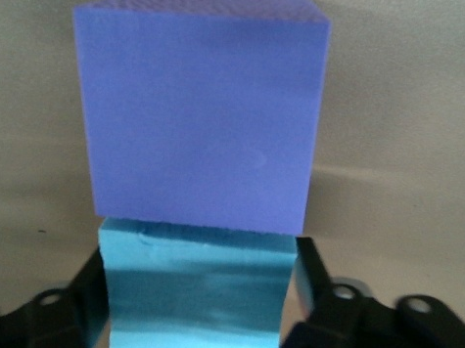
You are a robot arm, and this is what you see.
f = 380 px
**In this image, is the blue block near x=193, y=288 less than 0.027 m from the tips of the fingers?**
No

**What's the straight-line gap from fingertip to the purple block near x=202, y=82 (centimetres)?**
10.0

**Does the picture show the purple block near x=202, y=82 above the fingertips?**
Yes

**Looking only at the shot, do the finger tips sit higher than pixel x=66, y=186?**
No

